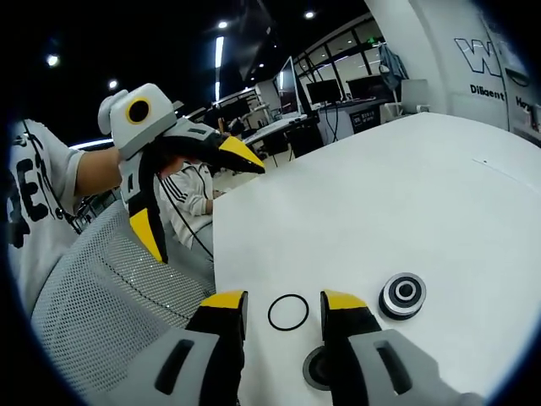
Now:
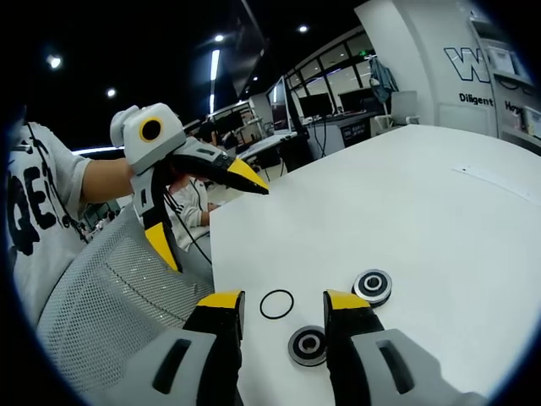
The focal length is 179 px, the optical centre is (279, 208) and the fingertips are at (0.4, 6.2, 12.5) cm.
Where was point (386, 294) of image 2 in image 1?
[419, 305]
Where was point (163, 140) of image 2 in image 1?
[152, 122]
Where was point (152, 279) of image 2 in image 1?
[149, 274]
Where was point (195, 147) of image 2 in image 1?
[186, 127]
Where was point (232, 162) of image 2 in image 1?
[225, 140]
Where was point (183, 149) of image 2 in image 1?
[173, 130]
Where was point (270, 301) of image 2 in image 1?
[281, 308]
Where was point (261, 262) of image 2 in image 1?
[269, 259]
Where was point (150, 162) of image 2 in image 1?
[139, 146]
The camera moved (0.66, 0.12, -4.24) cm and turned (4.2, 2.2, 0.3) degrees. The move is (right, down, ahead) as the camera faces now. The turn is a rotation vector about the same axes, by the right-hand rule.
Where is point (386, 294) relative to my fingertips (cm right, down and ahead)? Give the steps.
Match in image 1: (419, 305)
Lens distortion: too large to triangulate
Estimated depth ≈ 13.7 cm
Right of the camera ≈ 10.5 cm
Down from the camera ≈ 8.4 cm
Offset = (right, down, depth) − fingertips = (10.5, 8.4, 13.7) − (0.4, 6.2, 12.5) = (10.1, 2.2, 1.2) cm
Would closing now pinch that exact spot? no
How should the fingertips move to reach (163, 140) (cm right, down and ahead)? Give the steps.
Match in image 1: (152, 122)
Lens distortion: too large to triangulate
Estimated depth ≈ 16.2 cm
Right of the camera ≈ -13.1 cm
Down from the camera ≈ -7.6 cm
Offset = (right, down, depth) − fingertips = (-13.1, -7.6, 16.2) − (0.4, 6.2, 12.5) = (-13.5, -13.8, 3.7) cm
Would closing now pinch that exact spot? no
